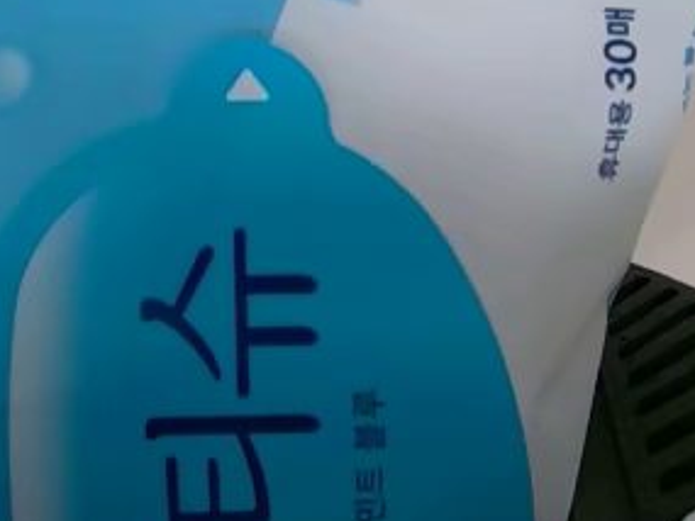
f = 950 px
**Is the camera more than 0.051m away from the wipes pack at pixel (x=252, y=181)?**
yes

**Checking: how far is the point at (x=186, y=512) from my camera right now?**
From the viewpoint of this photo, the point at (x=186, y=512) is 0.079m away.

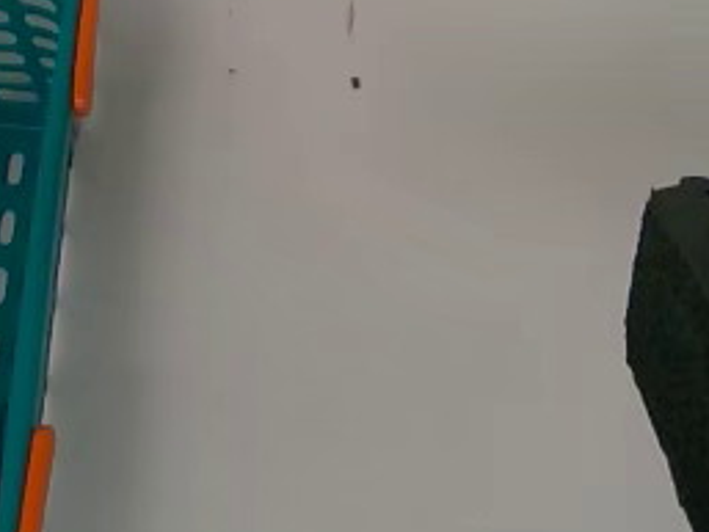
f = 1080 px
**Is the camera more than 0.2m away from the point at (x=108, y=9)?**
yes

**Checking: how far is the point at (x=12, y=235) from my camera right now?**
From the viewpoint of this photo, the point at (x=12, y=235) is 0.611m away.

